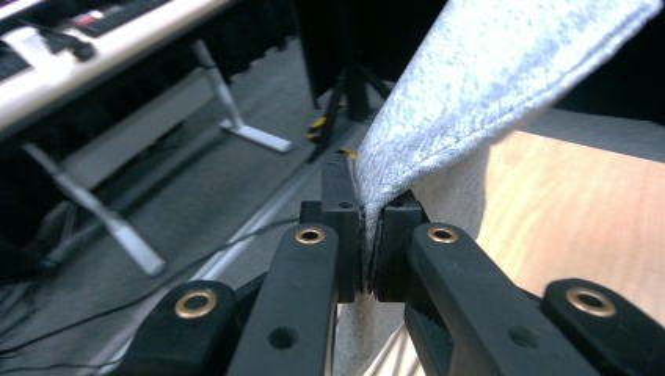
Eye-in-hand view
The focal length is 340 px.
- depth of the point at (x=217, y=176)
Reply in plain English.
- About 1.63 m.
- depth of the point at (x=91, y=43)
Reply in plain English.
- About 1.01 m.
- depth of the point at (x=121, y=151)
Reply in plain English.
- About 1.39 m.
- depth of the point at (x=22, y=295)
Reply in plain English.
- About 1.37 m.
- depth of the point at (x=192, y=137)
Reply in plain English.
- About 1.91 m.
